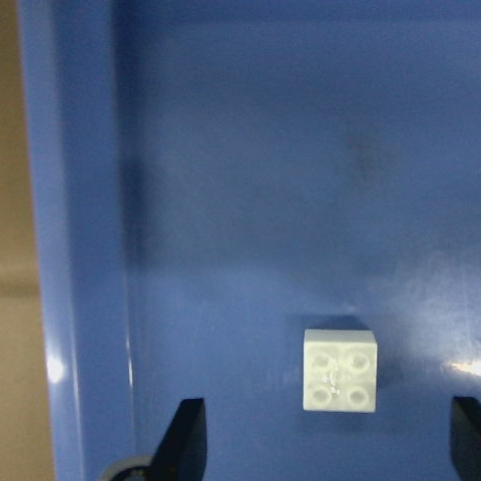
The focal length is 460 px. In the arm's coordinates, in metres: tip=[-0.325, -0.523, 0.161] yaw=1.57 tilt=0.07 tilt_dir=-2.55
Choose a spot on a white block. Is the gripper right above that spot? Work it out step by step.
White block: pixel (340, 358)
Where the gripper would land: (327, 354)
Gap right in the image ≈ 0.006 m
Gap up in the image ≈ -0.002 m
Image right, in the arm's axes = (cos(yaw), sin(yaw)) = (cos(1.57), sin(1.57)) = (0.001, 1.000)
Image up, in the arm's axes = (-sin(yaw), cos(yaw)) = (-1.000, 0.001)
Move = gap right · image right + gap up · image up = 0.006 · (0.001, 1.000) + (-0.002) · (-1.000, 0.001) = (0.002, 0.006) m
New position = tip + move = (-0.325, -0.523) + (0.002, 0.006) = (-0.323, -0.517) m
Length of the move = √(0.002² + 0.006²) = 0.006 m
Lined up (within 0.02 m)? 0.006 < 0.02, so yes
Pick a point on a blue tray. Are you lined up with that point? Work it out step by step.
Blue tray: pixel (260, 170)
Where the gripper would land: (327, 354)
Gap right in the image ≈ -0.032 m
Gap up in the image ≈ 0.090 m
Image right, in the arm's axes = (cos(yaw), sin(yaw)) = (cos(1.57), sin(1.57)) = (0.001, 1.000)
Image up, in the arm's axes = (-sin(yaw), cos(yaw)) = (-1.000, 0.001)
Move = gap right · image right + gap up · image up = -0.032 · (0.001, 1.000) + 0.090 · (-1.000, 0.001) = (-0.090, -0.032) m
New position = tip + move = (-0.325, -0.523) + (-0.090, -0.032) = (-0.415, -0.555) m
Length of the move = √((-0.090)² + (-0.032)²) = 0.096 m
Lined up (within 0.02 m)? 0.096 ≥ 0.02, so no
